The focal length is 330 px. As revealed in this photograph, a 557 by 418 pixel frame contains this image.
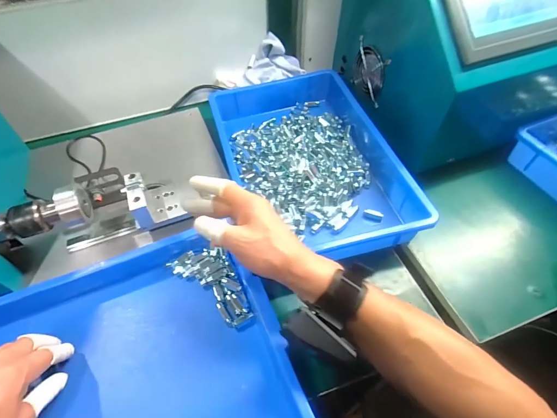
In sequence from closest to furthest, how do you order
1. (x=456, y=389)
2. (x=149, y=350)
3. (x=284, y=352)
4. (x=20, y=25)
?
(x=456, y=389) < (x=284, y=352) < (x=149, y=350) < (x=20, y=25)

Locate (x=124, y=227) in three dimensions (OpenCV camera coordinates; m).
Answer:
(-0.215, 0.026, 0.449)

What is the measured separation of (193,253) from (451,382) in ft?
1.044

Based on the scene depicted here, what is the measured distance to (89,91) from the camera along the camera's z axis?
58.4cm

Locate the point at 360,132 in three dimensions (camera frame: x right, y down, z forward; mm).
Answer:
(139, -131, 579)

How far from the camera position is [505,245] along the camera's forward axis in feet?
1.628

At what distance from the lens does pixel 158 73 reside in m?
0.599

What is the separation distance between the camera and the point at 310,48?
666 millimetres

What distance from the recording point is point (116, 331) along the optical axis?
1.315 feet

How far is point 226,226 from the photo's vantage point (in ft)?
1.118

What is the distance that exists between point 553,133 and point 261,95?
50.3cm

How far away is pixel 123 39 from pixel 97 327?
46.6 cm

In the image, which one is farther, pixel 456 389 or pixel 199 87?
pixel 199 87

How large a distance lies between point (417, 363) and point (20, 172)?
0.679 metres

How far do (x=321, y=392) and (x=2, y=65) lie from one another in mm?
658

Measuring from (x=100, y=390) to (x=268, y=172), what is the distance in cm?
34.9

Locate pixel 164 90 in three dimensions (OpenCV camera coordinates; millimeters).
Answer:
(-218, -226, 619)

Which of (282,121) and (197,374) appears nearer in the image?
(197,374)

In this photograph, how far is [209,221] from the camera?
34.8 cm

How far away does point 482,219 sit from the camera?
52.1 cm

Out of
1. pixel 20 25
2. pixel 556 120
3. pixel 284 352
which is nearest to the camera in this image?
pixel 284 352

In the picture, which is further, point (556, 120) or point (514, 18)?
point (556, 120)

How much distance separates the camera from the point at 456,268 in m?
0.480
